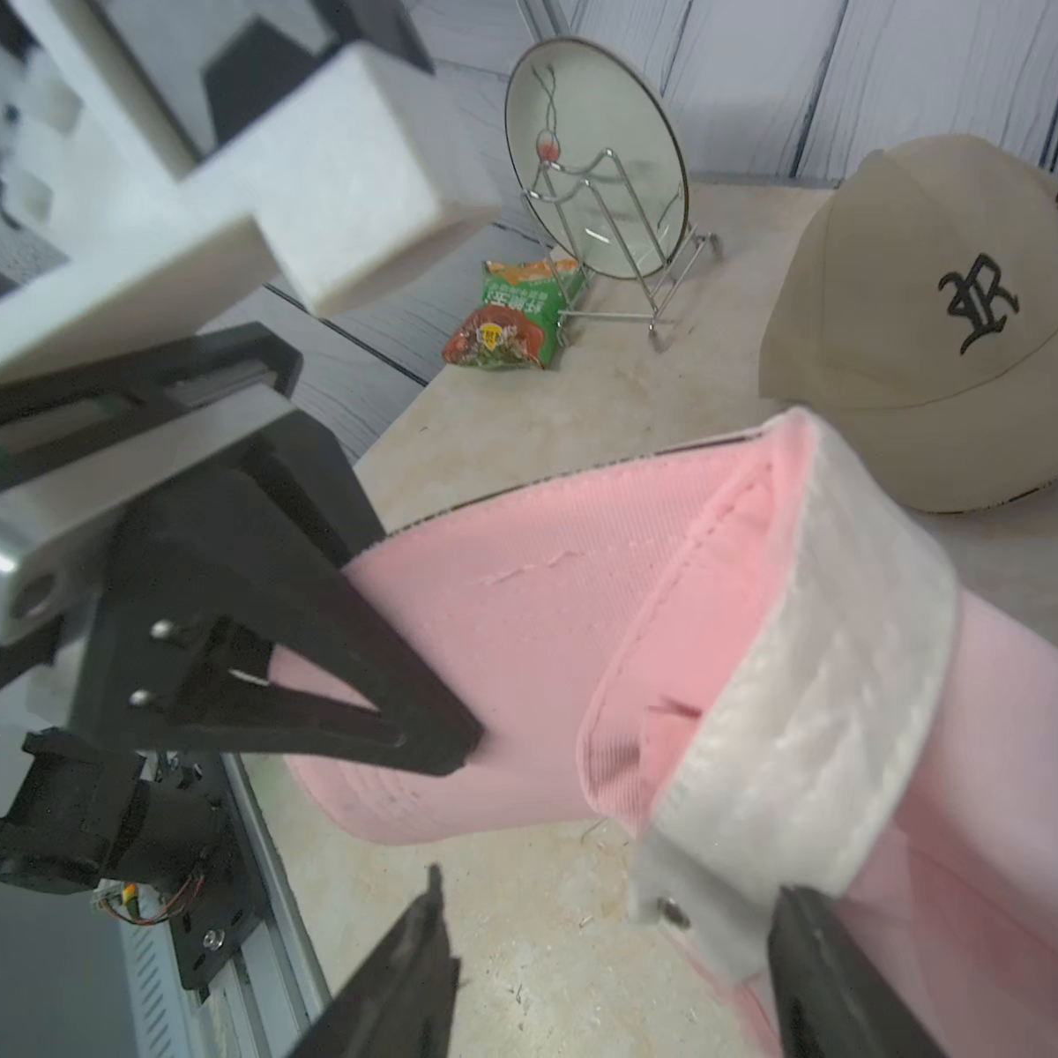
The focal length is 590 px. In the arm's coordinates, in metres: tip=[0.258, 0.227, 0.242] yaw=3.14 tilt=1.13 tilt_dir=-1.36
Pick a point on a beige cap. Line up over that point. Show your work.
Beige cap: pixel (949, 336)
Going straight down, the gripper lands at: (826, 977)
Gap right in the image ≈ 0.129 m
Gap up in the image ≈ 0.277 m
Image right, in the arm's axes = (cos(yaw), sin(yaw)) = (cos(3.14), sin(3.14)) = (-1.000, 0.002)
Image up, in the arm's axes = (-sin(yaw), cos(yaw)) = (-0.002, -1.000)
Move = gap right * image right + gap up * image up = 0.129 * (-1.000, 0.002) + 0.277 * (-0.002, -1.000) = (-0.130, -0.277) m
Goal = tip + move = (0.258, 0.227) + (-0.130, -0.277) = (0.128, -0.050) m
Length of the move = sqrt((-0.130)^2 + (-0.277)^2) = 0.306 m
Lined up to begin with (within 0.02 m)? 0.306 >= 0.02, so no
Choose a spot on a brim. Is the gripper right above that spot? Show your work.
Brim: pixel (960, 453)
Going straight down, the gripper lands at: (826, 977)
Gap right in the image ≈ 0.124 m
Gap up in the image ≈ 0.236 m
Image right, in the arm's axes = (cos(yaw), sin(yaw)) = (cos(3.14), sin(3.14)) = (-1.000, 0.002)
Image up, in the arm's axes = (-sin(yaw), cos(yaw)) = (-0.002, -1.000)
Move = gap right * image right + gap up * image up = 0.124 * (-1.000, 0.002) + 0.236 * (-0.002, -1.000) = (-0.124, -0.236) m
Goal = tip + move = (0.258, 0.227) + (-0.124, -0.236) = (0.134, -0.009) m
Length of the move = sqrt((-0.124)^2 + (-0.236)^2) = 0.267 m
Lined up (within 0.02 m)? 0.267 >= 0.02, so no
